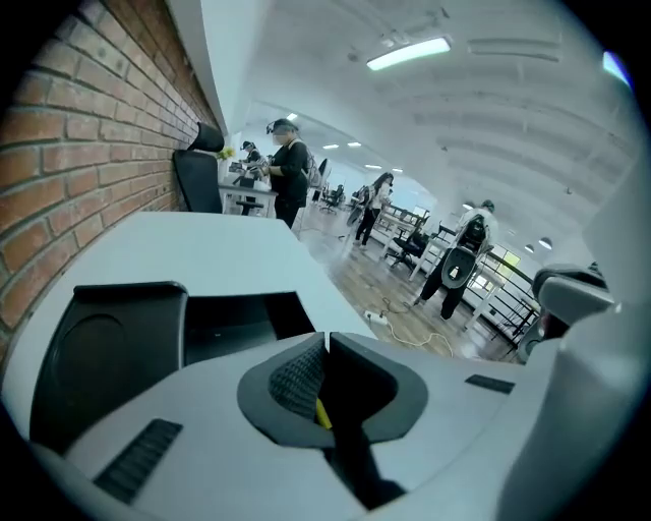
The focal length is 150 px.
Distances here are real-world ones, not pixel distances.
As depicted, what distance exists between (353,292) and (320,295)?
152.5 centimetres

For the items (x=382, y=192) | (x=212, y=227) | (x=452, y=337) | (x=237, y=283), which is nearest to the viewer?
(x=237, y=283)

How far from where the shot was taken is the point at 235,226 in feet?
1.621

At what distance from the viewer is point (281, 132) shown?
1389 millimetres

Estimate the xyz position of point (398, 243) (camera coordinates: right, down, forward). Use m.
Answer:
(1.441, -0.299, 2.871)

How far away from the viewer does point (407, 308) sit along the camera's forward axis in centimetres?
173.9

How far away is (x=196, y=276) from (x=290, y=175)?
1.447 meters

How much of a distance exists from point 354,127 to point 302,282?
3781mm

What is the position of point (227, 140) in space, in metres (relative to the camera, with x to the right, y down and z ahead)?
(-1.635, -1.976, 1.950)

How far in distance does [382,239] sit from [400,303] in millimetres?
2473

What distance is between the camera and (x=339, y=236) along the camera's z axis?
3483mm

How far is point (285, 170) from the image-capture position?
1.371m

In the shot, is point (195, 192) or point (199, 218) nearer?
point (199, 218)

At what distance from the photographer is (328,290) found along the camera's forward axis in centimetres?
34.2

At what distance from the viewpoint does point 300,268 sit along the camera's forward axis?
393 mm

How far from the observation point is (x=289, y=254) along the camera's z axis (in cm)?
43.7

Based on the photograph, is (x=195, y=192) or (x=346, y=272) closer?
(x=195, y=192)

